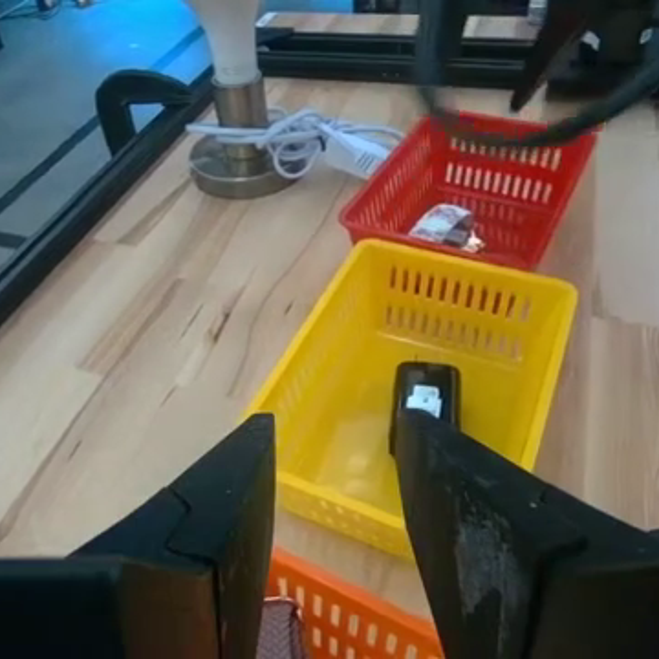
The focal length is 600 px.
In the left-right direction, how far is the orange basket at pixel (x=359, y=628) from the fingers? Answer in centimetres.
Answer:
Right 1.4 centimetres
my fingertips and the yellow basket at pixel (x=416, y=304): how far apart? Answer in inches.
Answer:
Roughly 8.8 inches
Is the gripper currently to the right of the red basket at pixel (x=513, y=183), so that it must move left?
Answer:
No
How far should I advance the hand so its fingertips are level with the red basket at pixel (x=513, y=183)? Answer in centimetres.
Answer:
Roughly 33.4 centimetres
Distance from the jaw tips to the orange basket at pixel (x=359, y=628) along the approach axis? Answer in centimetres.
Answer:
Roughly 5.9 centimetres
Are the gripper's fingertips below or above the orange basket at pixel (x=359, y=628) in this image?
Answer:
Above
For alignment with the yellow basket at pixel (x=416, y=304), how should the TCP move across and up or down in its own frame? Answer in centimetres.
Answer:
Right 5.9 centimetres / down 3.9 centimetres
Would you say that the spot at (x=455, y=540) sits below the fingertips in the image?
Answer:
Yes
